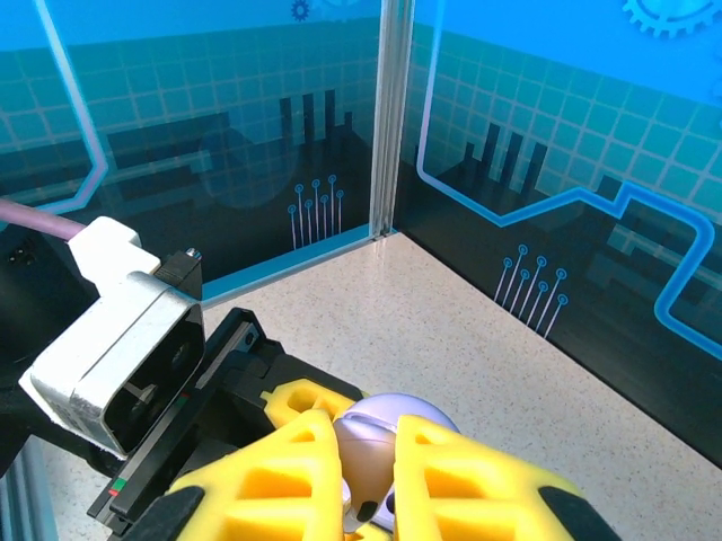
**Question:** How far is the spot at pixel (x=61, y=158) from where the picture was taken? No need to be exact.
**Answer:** ~579 millimetres

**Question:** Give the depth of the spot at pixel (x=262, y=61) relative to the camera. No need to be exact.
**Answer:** ~668 millimetres

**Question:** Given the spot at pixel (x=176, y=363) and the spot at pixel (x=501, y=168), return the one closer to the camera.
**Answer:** the spot at pixel (x=176, y=363)

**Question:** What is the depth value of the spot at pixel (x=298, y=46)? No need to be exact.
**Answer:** ~689 millimetres

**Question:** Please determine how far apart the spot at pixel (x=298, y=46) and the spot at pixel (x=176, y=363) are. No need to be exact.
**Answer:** ~673 millimetres

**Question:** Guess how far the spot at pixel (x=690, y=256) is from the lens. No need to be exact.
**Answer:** ~524 millimetres

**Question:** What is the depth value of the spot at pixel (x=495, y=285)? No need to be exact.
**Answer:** ~799 millimetres

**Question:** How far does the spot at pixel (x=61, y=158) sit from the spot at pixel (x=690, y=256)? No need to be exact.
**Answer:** ~806 millimetres

